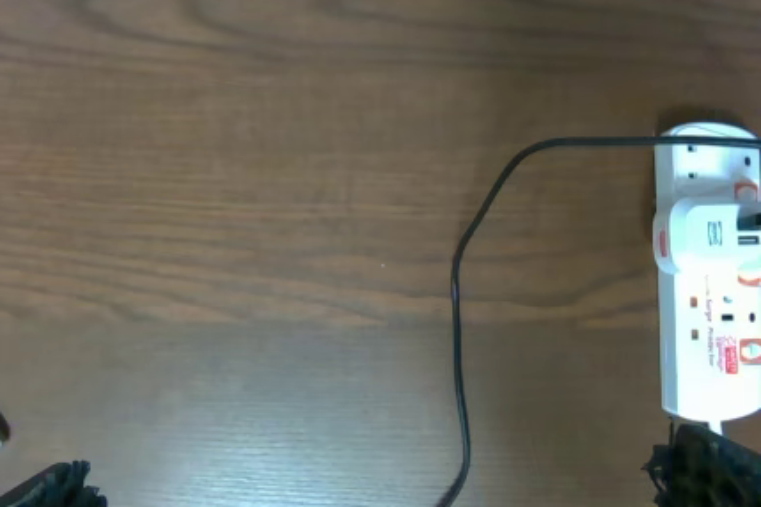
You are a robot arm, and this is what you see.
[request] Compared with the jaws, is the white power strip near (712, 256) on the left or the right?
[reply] right
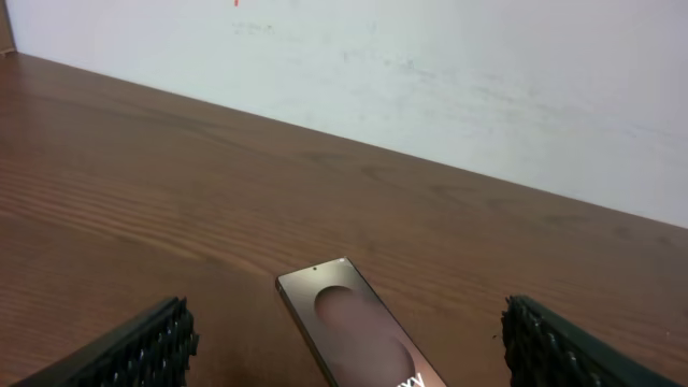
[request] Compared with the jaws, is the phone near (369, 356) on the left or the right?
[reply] right
